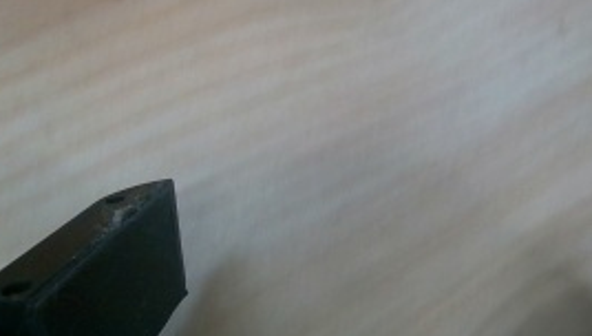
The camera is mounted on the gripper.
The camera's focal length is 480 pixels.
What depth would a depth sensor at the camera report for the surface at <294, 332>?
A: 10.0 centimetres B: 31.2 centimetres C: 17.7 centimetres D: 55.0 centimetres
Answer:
A
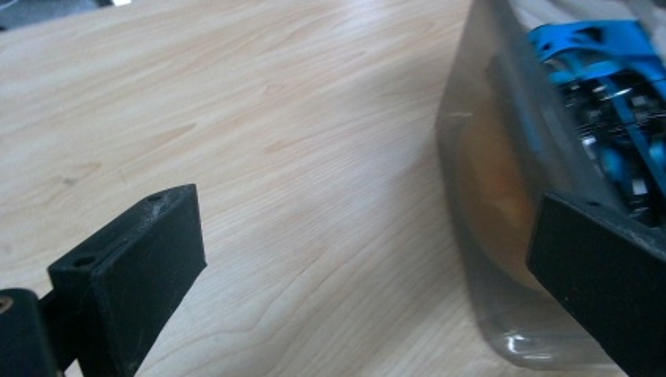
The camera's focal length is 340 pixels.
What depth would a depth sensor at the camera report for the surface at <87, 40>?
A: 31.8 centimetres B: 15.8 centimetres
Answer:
A
